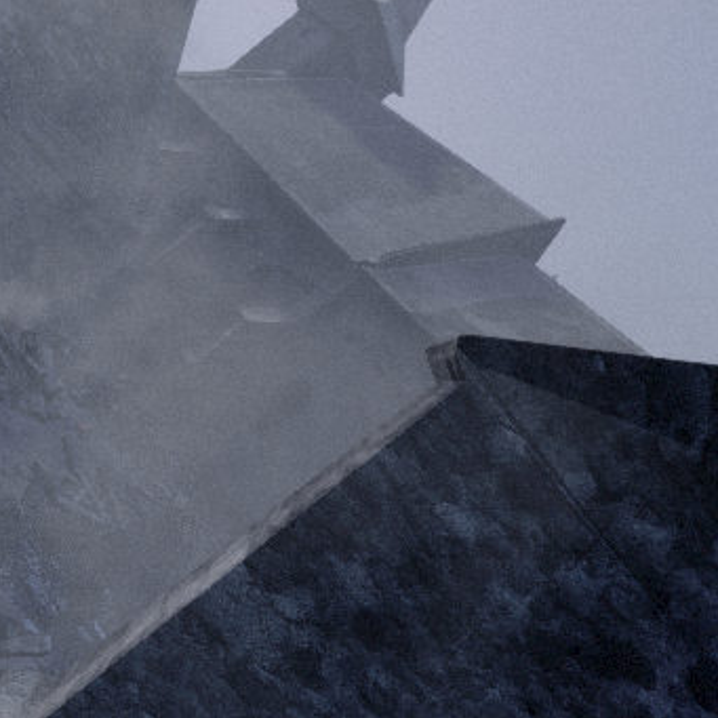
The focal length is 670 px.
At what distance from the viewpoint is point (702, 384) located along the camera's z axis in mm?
2606

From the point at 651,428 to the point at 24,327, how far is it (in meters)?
12.6

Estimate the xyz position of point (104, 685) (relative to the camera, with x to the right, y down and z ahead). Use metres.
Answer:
(-1.00, 1.28, 2.41)

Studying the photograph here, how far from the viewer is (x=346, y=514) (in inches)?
99.7

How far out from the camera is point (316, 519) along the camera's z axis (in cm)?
252

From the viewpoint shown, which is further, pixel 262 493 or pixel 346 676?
pixel 262 493

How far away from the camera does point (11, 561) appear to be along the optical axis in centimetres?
751

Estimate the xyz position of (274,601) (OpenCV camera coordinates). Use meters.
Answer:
(-0.33, 0.94, 2.49)

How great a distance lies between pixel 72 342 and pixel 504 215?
558 inches

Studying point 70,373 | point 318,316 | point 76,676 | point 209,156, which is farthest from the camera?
point 209,156

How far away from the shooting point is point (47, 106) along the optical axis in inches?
550

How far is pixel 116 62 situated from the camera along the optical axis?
1663 centimetres

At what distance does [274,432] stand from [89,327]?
585 cm

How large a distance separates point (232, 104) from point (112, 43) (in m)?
9.25

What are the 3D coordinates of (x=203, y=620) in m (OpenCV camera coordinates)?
(-0.61, 1.01, 2.46)

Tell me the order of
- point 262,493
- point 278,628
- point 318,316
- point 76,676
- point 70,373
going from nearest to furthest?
point 278,628
point 76,676
point 70,373
point 262,493
point 318,316

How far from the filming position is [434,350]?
9.86ft

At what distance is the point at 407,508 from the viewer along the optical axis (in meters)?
2.55

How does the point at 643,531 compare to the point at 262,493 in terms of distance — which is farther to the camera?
the point at 262,493

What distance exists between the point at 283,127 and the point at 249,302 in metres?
8.35

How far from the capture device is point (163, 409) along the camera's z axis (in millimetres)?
17767

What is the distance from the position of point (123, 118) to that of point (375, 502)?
646 inches

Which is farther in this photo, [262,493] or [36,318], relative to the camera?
[262,493]
